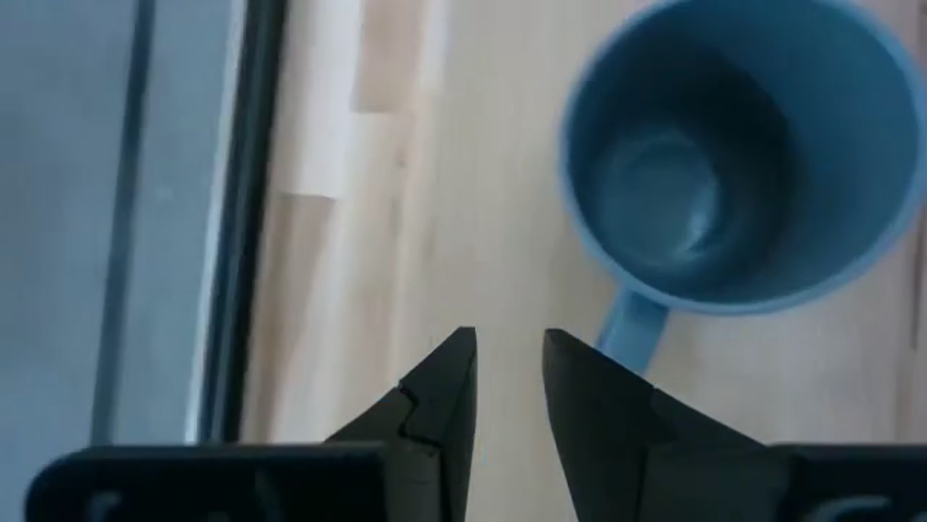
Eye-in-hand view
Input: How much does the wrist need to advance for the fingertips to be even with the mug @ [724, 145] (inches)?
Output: 3.8
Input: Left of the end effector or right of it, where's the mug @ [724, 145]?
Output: right
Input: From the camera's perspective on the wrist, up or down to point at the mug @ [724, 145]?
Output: up
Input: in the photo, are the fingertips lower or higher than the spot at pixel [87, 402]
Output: higher
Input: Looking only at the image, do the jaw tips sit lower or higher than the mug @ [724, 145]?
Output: lower
